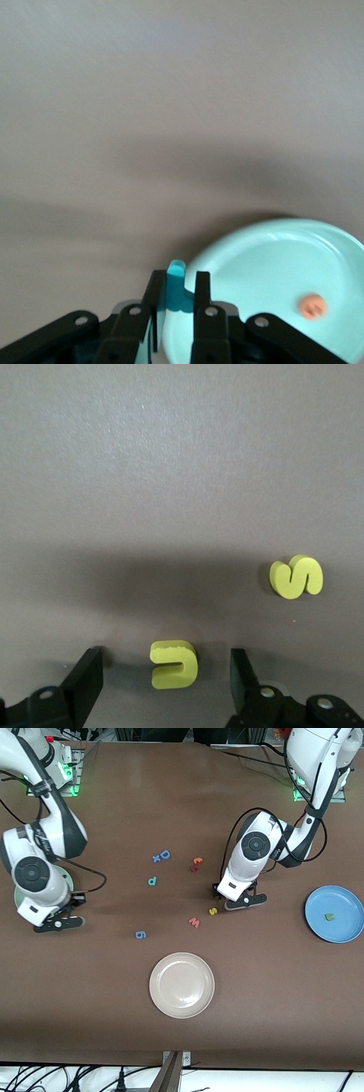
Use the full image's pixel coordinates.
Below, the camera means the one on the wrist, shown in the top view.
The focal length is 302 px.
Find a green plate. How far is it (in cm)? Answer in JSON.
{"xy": [278, 261], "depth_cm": 26.8}
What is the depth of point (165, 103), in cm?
22.0
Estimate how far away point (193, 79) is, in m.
0.22
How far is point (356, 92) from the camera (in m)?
0.23
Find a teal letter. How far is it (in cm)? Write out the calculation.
Pixel: (177, 274)
Opposite edges: (179, 260), (179, 310)
Apparent size = 310 - 260 = 50 px
True size ≈ 2.6 cm
Depth = focal length * true size / apparent size = 302 * 2.6 / 50 = 15.7 cm
